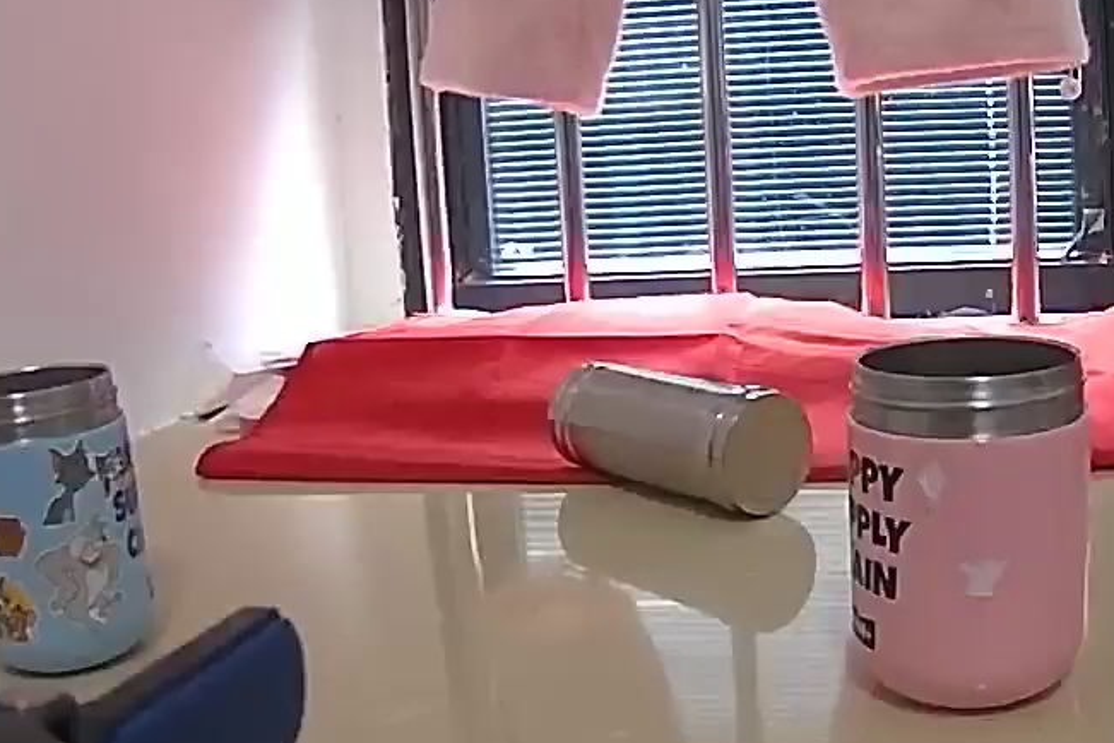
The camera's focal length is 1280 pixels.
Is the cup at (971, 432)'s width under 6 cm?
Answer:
No
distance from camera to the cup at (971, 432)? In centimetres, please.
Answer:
39.2
